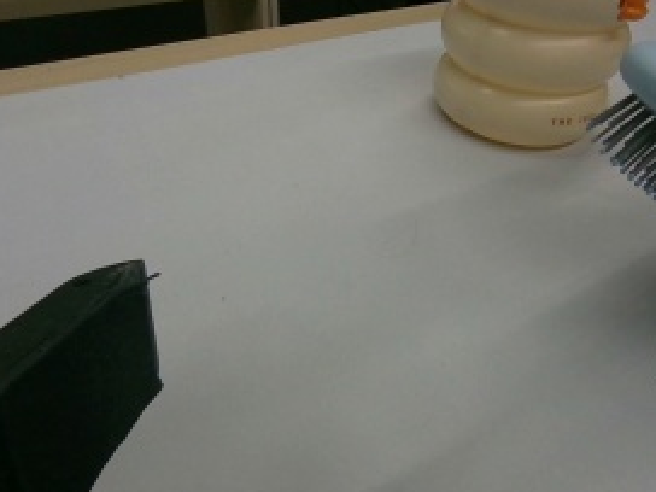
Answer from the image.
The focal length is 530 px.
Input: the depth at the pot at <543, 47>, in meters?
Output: 0.252 m.
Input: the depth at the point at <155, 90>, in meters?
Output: 0.332 m.
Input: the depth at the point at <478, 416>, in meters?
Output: 0.169 m.
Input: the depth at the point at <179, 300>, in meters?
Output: 0.203 m.
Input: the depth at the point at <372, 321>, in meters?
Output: 0.197 m.
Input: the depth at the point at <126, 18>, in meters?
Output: 1.925 m.
